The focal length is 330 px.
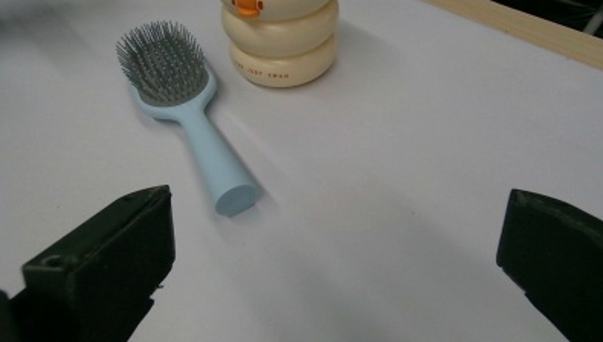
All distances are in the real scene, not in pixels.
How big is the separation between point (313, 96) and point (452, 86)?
0.127 metres

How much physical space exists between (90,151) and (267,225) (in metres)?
0.170

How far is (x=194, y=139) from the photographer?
25.3 centimetres

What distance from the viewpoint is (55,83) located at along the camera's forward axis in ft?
1.097

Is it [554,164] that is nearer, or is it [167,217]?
[167,217]

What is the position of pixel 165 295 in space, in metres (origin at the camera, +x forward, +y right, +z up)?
(0.203, -0.084, -0.077)

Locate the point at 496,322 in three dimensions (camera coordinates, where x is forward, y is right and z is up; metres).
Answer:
(0.181, 0.108, -0.084)

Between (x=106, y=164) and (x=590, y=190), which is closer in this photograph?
(x=590, y=190)

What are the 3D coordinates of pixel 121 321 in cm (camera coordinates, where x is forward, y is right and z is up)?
(6.7, -3.6, -3.0)

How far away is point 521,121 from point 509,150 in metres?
0.037

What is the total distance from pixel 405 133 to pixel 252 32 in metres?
0.146

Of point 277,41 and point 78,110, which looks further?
point 78,110

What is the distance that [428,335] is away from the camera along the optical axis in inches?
7.12

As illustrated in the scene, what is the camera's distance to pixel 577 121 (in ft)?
0.871

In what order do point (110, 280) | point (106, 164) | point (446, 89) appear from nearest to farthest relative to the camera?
point (110, 280) → point (106, 164) → point (446, 89)

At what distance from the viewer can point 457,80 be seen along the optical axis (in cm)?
30.5

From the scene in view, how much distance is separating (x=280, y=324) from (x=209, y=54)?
0.277 meters

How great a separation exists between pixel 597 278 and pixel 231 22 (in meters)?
0.274

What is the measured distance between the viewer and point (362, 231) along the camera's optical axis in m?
0.220

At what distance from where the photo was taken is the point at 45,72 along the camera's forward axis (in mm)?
345

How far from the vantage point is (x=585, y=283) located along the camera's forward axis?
6.3 centimetres

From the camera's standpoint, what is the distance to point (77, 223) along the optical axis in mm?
237

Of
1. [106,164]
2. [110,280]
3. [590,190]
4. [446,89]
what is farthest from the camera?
[446,89]
